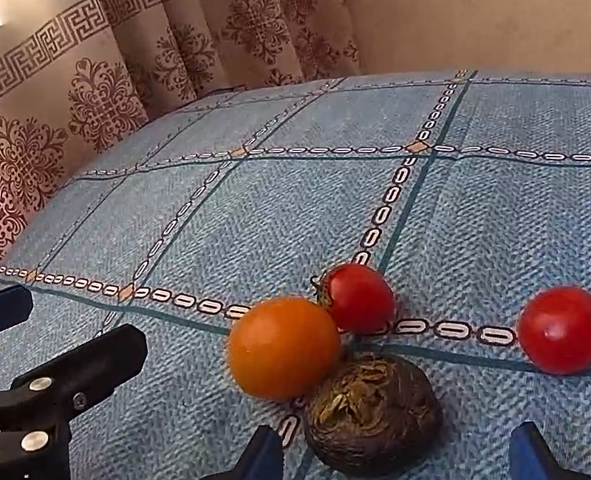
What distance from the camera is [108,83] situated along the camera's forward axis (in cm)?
50.8

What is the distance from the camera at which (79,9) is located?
45.4 cm

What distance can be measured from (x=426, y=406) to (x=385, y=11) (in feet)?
3.369

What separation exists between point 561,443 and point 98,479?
0.170 m

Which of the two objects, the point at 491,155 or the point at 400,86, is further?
the point at 400,86

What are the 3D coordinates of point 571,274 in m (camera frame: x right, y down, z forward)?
(0.104, 0.010, 0.150)

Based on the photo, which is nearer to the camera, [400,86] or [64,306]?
[64,306]

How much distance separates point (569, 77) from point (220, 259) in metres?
0.299

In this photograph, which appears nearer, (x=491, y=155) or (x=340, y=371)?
(x=340, y=371)

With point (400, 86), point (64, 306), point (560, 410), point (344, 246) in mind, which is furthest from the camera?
point (400, 86)

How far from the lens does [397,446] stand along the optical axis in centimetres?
11.2

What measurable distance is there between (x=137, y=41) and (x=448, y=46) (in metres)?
0.690

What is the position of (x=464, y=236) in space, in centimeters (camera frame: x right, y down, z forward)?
(7.0, -0.2, 18.2)

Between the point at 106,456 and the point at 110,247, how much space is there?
0.501ft

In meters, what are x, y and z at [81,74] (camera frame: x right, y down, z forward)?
(-0.270, -0.209, 0.491)

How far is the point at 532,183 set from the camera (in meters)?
0.201

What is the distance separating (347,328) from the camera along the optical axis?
0.514 ft

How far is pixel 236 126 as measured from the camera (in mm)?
375

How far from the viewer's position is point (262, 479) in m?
0.094

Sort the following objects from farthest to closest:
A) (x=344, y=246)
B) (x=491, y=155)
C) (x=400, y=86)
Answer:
1. (x=400, y=86)
2. (x=491, y=155)
3. (x=344, y=246)

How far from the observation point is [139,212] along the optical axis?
0.995ft

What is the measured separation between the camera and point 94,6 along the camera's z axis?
466 mm

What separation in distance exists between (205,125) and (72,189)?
0.146m
